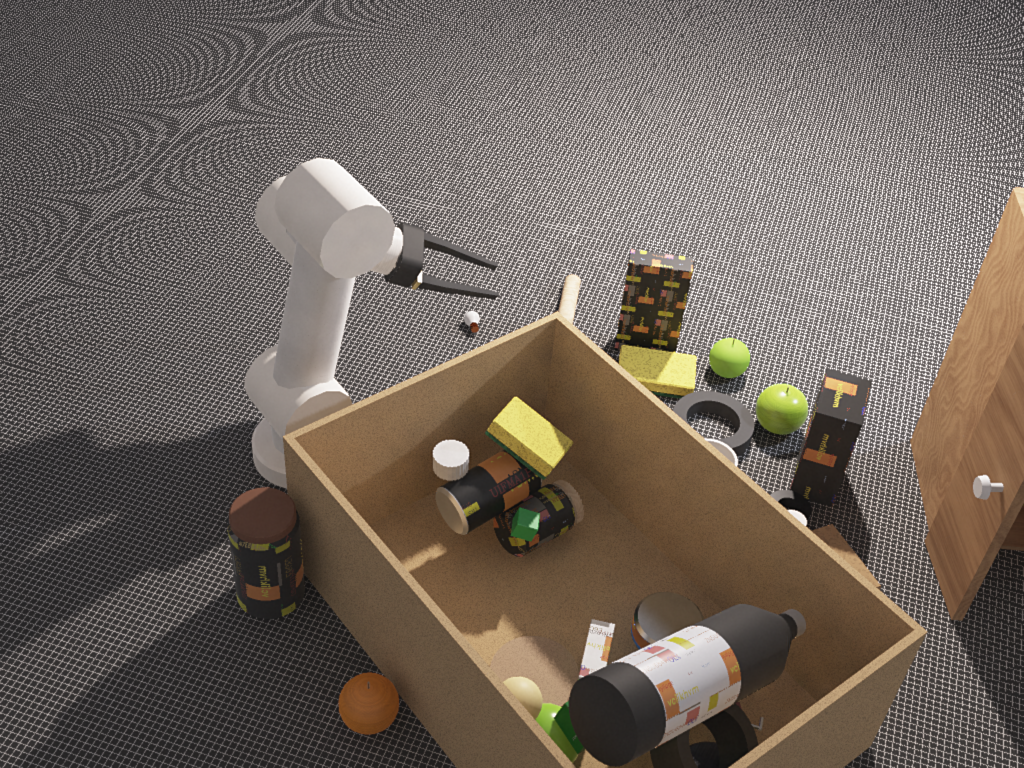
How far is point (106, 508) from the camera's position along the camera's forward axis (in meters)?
1.605

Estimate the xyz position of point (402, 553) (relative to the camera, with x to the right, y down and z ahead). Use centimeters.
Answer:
(-13.8, 21.3, 158.0)

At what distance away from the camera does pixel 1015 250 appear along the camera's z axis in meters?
1.468

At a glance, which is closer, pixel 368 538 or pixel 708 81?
pixel 368 538

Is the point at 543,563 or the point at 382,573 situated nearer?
the point at 382,573

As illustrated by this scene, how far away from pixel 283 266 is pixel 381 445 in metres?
0.566

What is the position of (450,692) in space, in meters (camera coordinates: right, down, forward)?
(-0.064, 0.319, 1.299)

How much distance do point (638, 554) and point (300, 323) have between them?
1.693ft

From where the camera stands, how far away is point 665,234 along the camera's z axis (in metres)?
2.115

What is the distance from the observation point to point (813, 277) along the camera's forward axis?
205.6 centimetres

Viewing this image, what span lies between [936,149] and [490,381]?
122.0 centimetres

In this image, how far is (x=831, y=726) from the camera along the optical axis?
1.261 metres

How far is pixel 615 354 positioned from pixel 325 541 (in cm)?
62.3

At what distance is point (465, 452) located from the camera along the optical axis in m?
1.524

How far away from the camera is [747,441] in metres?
1.741

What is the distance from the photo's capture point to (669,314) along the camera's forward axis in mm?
1830

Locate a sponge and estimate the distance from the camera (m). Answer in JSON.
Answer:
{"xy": [660, 370], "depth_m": 1.828}

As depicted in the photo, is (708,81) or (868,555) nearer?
(868,555)
